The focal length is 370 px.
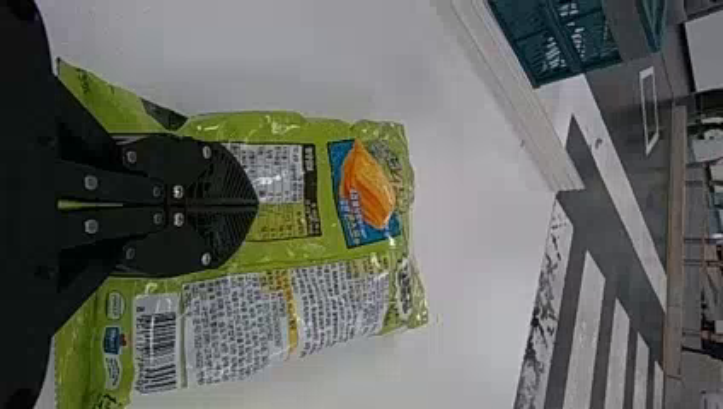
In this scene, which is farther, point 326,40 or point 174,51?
point 326,40

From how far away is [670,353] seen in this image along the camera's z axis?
16.003ft

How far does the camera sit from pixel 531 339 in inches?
87.43

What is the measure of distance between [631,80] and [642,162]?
102.6 centimetres

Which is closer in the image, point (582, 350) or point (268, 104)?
point (268, 104)

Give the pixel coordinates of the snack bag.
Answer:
(341, 288)

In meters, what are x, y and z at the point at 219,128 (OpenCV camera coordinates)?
(-0.086, -0.043, 0.214)

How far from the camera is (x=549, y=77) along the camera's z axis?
0.541 meters

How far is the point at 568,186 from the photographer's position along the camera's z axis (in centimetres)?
60.9

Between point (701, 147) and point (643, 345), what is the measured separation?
445.4 centimetres

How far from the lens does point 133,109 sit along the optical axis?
0.633 feet

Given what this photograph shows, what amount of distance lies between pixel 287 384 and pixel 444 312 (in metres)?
0.191

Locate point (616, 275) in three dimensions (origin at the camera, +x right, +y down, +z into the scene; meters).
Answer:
(2.417, 0.703, 3.564)

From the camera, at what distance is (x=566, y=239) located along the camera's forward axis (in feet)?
8.902

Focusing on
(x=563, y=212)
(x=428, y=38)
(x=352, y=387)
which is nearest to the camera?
(x=352, y=387)

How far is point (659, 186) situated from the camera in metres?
5.354

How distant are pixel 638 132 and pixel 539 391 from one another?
387.8 cm

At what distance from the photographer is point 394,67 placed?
0.360 meters
